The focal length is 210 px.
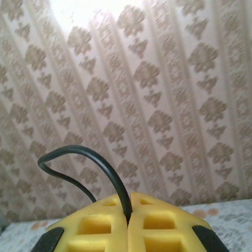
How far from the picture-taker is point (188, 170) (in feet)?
2.04

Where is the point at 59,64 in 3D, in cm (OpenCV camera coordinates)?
(-18.3, -17.0, 56.3)

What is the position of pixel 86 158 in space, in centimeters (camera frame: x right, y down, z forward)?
(-13.0, 10.8, 67.3)

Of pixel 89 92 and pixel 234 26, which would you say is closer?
pixel 234 26

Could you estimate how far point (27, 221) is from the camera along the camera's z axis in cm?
85.5

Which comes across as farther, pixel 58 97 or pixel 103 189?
pixel 103 189

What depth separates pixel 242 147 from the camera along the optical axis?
56.3cm

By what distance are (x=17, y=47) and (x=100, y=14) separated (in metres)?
0.25

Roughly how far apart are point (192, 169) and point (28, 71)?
1.843ft

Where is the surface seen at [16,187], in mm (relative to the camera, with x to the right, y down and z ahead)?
(-423, 240, 788)

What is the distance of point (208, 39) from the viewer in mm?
475

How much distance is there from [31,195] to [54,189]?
0.383 feet

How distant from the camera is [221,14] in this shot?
1.476 ft

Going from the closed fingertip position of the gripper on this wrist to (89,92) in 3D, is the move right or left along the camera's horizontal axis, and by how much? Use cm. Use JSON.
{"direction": "left", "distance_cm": 10.4}

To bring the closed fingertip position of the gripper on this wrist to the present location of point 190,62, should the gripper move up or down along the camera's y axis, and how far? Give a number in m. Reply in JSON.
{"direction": "up", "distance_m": 0.192}

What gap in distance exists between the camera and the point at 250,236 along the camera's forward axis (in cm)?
50.1

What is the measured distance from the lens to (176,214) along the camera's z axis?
70 mm

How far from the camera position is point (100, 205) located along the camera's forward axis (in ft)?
0.25

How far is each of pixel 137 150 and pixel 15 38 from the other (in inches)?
18.35

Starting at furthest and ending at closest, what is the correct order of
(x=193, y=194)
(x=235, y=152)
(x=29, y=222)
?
1. (x=29, y=222)
2. (x=193, y=194)
3. (x=235, y=152)

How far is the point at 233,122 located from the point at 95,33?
0.42 m

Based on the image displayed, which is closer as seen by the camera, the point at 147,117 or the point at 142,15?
the point at 142,15

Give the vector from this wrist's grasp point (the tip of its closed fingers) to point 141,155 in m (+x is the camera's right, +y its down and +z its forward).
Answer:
(0.048, 0.054, 0.536)

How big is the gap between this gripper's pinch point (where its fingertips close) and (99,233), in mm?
23

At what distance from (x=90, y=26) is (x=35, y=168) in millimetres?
520

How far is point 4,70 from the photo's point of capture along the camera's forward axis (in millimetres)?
598

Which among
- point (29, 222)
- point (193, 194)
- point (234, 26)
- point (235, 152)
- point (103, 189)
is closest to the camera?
point (234, 26)
